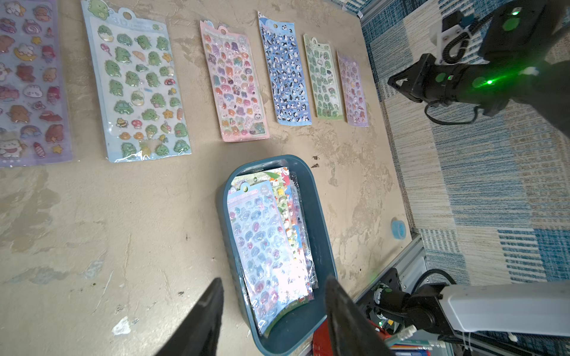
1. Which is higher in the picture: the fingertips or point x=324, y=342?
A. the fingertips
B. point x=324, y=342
A. the fingertips
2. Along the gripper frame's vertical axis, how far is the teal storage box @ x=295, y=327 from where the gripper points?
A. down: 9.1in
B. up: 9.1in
A. down: 9.1in
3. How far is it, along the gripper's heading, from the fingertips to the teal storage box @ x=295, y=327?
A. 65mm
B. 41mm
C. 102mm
C. 102mm
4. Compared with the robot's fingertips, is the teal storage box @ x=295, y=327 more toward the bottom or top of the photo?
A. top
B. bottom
B. bottom
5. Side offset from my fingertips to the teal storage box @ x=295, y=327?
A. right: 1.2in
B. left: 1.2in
A. right: 1.2in
